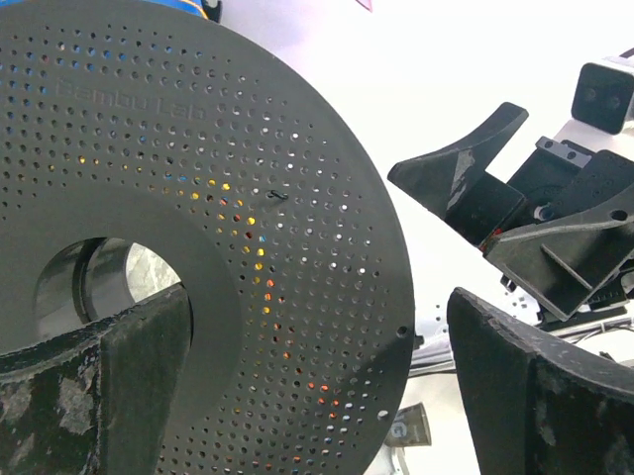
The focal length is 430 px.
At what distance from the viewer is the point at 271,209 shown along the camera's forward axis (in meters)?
0.134

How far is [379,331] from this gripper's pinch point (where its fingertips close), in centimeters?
2.6

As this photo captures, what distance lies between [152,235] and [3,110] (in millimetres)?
60

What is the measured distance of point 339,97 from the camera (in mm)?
777

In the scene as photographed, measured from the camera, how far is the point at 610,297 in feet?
1.163

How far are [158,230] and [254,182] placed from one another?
35 millimetres

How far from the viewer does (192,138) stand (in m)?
0.131

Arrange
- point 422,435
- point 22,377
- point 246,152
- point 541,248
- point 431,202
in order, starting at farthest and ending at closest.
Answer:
point 422,435 → point 431,202 → point 541,248 → point 246,152 → point 22,377

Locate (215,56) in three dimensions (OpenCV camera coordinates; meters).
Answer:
(-0.029, -0.053, 0.126)

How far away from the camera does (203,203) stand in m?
0.135

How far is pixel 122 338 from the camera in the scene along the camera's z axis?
0.100 meters

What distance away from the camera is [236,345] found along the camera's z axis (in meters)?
0.141

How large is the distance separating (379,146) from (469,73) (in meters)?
0.199

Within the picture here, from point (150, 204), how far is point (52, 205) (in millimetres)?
33

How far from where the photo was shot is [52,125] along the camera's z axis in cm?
13.8

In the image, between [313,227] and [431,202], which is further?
[431,202]

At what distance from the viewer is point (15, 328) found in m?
0.151

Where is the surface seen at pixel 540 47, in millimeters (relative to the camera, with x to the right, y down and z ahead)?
(380, -324, 705)

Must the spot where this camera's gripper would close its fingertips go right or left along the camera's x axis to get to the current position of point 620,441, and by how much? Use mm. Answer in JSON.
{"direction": "right", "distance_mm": 40}

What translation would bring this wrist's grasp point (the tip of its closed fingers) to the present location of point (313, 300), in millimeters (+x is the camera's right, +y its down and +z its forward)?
(-2, 2, -12)

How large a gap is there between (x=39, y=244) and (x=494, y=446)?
0.493 feet

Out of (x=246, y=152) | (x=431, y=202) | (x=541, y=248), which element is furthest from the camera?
(x=431, y=202)

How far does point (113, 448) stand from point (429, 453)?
3.361 feet

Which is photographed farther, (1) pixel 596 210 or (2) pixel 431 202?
(2) pixel 431 202

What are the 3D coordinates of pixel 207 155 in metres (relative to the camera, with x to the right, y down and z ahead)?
(-0.033, -0.025, 0.132)

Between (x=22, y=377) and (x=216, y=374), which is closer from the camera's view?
(x=22, y=377)

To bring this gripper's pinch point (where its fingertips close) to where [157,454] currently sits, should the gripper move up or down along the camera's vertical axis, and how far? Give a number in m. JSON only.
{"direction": "down", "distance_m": 0.042}
